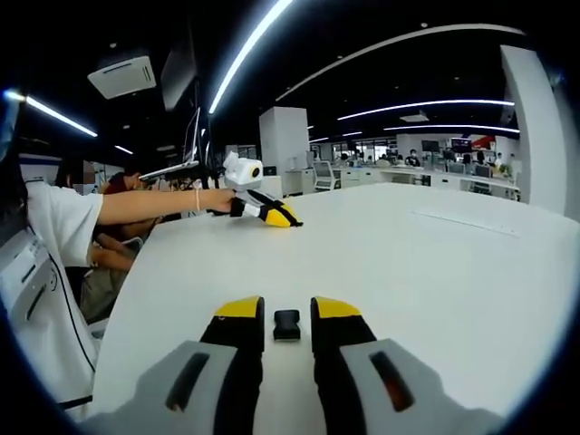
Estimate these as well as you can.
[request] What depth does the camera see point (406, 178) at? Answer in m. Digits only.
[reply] 2.48
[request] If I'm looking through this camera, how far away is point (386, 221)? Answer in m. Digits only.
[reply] 0.36
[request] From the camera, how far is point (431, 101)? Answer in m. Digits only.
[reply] 3.15
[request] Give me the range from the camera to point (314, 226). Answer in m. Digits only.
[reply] 0.38
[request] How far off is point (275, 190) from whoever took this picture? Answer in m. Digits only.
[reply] 2.28
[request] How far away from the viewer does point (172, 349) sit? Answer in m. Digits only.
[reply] 0.10
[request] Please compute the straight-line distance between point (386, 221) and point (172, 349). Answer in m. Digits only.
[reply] 0.40
